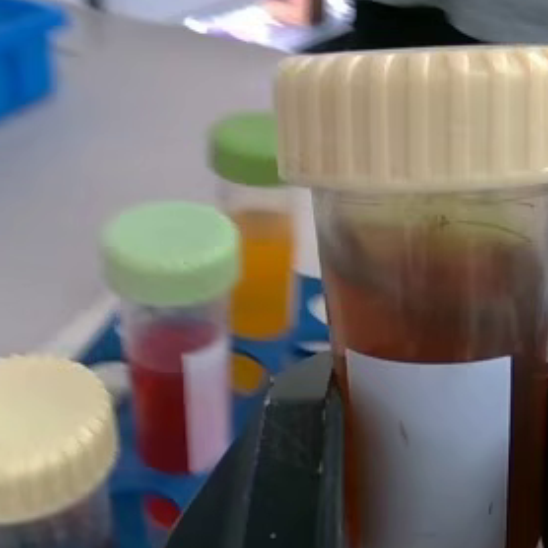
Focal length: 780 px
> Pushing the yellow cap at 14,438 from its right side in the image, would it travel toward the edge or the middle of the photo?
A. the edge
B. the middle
A
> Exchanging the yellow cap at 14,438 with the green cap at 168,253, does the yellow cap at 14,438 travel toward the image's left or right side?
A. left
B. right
B
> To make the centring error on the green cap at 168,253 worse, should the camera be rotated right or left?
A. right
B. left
A
